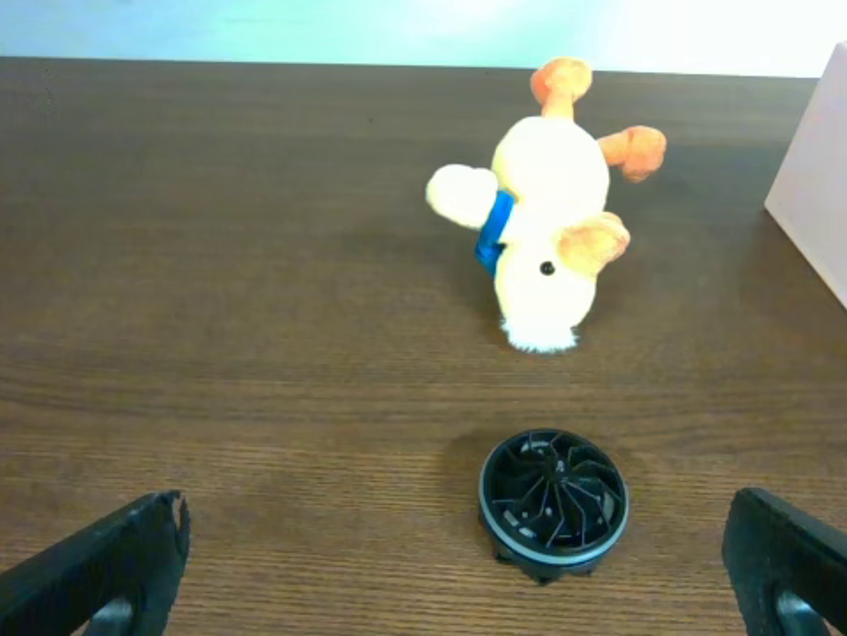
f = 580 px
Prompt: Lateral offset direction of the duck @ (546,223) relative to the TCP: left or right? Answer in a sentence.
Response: Relative to my fingers, the duck @ (546,223) is on my right.

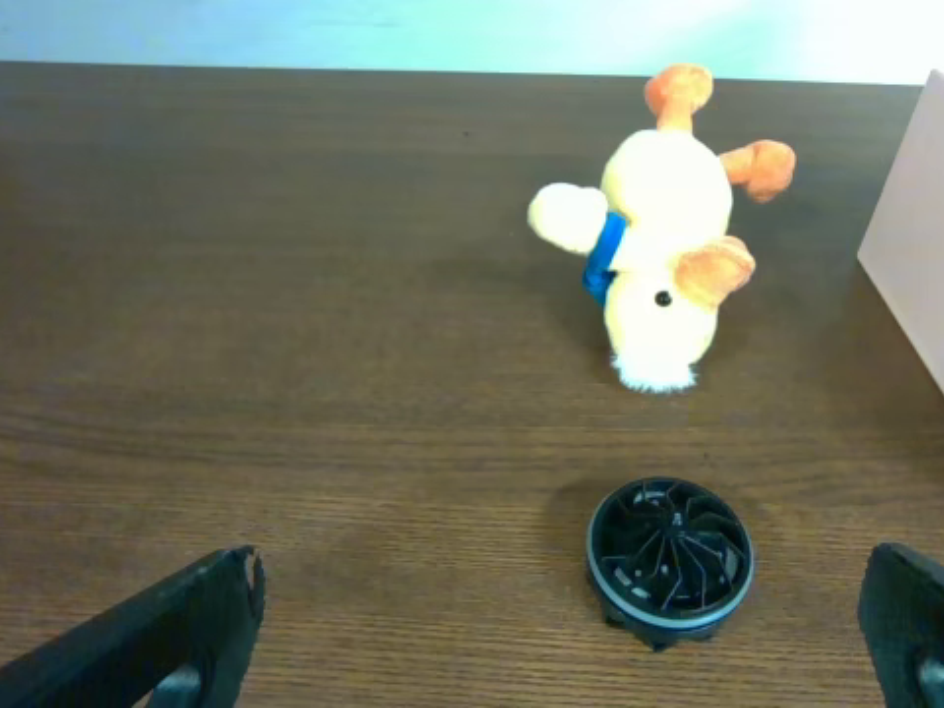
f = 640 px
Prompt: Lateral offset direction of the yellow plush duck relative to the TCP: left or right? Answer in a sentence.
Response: Relative to my fingers, the yellow plush duck is on my right.

